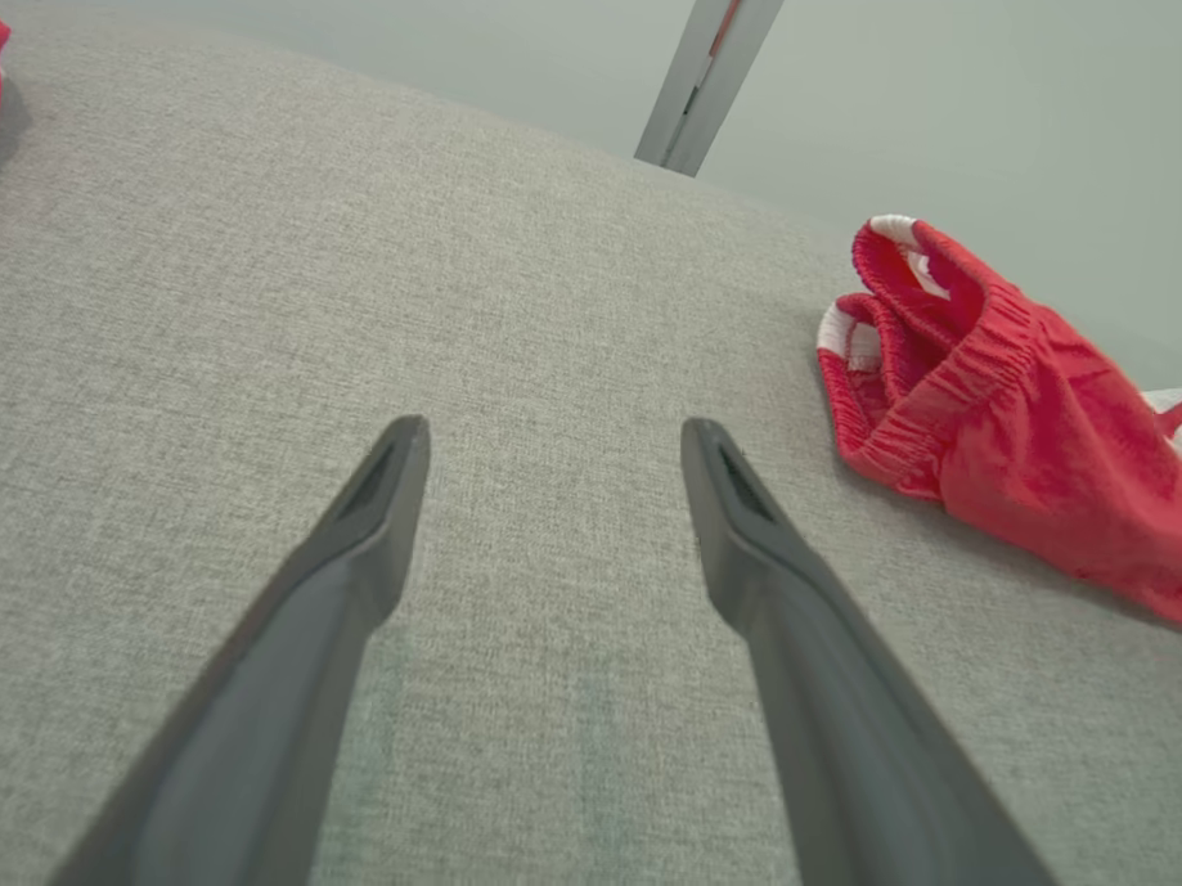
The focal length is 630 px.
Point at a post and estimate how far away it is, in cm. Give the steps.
Position in the image: (717, 52)
Opposite edges: (679, 40), (747, 74)
Size in pixels = sqrt((747 - 679)^2 + (74 - 40)^2) = 76 px
Physical size ≈ 7.7 cm
Distance from the camera = focal length * physical size / size in pixels = 630 * 7.7 / 76 = 63.8 cm
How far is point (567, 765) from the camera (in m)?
0.134
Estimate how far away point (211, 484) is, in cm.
15.0
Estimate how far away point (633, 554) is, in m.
0.171
